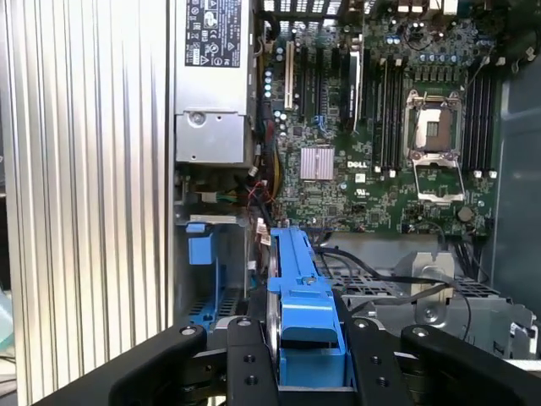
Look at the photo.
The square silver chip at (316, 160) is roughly 4.3cm across.
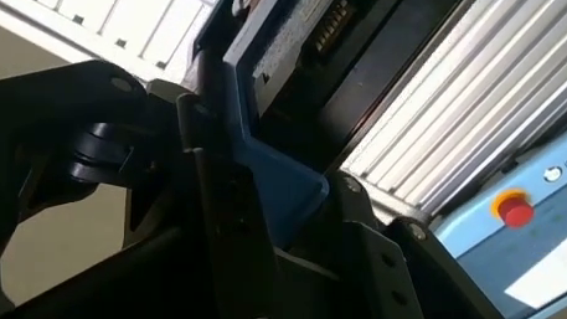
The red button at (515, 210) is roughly 2.8cm across.
